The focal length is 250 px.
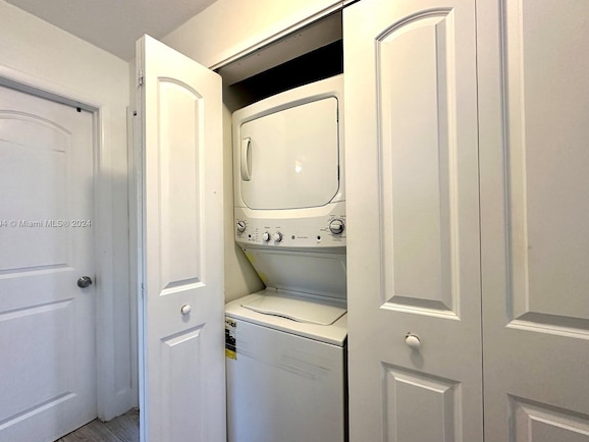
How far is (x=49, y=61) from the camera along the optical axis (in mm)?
1525

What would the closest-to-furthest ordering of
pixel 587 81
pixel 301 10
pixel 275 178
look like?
pixel 587 81
pixel 301 10
pixel 275 178

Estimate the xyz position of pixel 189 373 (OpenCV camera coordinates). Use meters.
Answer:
(-0.51, 0.73, 1.19)

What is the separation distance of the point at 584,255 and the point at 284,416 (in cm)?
123

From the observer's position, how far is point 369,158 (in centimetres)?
92

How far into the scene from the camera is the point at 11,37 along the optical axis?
1378 mm

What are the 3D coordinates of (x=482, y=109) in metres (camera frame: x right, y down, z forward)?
(0.54, -0.32, 0.76)

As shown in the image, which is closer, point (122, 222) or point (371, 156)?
point (371, 156)

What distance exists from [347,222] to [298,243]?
0.41 metres

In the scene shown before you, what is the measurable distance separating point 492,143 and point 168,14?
1.79m

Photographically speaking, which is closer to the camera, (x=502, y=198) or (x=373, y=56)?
(x=502, y=198)

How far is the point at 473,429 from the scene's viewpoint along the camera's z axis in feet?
2.56

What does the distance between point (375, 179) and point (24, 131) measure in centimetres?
204

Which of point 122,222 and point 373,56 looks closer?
point 373,56

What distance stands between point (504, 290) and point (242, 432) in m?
1.39

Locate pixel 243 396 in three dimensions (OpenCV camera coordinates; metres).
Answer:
(-0.27, 0.92, 1.30)

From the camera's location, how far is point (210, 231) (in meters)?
1.31

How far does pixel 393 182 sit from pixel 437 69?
1.21 ft

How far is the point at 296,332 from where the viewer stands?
44.1 inches

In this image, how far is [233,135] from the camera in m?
1.58

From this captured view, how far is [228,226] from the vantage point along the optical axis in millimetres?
1568

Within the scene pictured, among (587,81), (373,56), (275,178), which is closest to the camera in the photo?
(587,81)

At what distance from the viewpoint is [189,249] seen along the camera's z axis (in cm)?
121
